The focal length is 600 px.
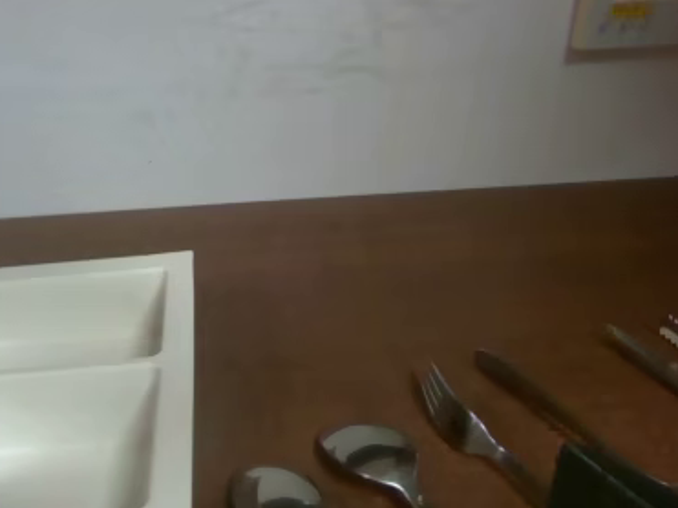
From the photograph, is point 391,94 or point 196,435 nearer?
point 196,435

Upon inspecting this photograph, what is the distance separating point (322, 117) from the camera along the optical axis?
0.588 meters

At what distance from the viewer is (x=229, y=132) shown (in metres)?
0.579

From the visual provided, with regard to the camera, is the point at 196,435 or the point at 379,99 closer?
the point at 196,435

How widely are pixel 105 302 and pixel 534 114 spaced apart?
1.497 feet

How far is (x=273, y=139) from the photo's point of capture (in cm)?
59.0

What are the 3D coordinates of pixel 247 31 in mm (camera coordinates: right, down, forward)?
(-84, -204, 536)

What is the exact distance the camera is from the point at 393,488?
302 millimetres

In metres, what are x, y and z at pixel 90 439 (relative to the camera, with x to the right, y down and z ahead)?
(-0.139, 0.104, 0.316)

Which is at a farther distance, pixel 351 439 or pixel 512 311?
pixel 512 311

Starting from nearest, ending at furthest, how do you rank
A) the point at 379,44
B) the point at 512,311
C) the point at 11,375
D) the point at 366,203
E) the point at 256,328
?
the point at 11,375 < the point at 256,328 < the point at 512,311 < the point at 379,44 < the point at 366,203

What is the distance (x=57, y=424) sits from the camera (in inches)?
12.22

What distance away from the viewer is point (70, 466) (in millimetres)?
305

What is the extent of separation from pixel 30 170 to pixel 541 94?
0.515 m

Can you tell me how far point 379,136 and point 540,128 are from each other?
0.165 metres

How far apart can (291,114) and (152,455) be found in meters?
0.400

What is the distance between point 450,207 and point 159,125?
29.9 centimetres

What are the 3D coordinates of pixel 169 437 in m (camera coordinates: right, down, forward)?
(-0.077, 0.083, 0.261)

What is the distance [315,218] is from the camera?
0.586 meters

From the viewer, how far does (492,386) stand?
0.380 metres

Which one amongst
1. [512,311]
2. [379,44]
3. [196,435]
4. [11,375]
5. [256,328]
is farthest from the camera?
[379,44]

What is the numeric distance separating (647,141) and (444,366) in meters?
0.411

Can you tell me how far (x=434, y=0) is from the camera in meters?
0.553
